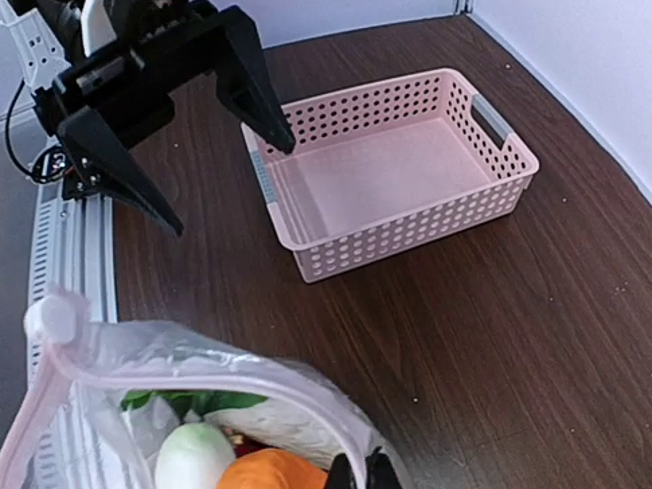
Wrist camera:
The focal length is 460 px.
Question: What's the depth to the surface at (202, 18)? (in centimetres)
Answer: 23.0 centimetres

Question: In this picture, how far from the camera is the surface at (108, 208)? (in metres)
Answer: 0.569 metres

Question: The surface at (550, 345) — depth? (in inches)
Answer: 16.9 inches

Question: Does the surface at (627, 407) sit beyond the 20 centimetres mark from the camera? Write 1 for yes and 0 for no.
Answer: 1

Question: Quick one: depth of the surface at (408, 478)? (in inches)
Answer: 14.5 inches

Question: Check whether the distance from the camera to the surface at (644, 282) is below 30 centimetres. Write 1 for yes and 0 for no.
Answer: 0

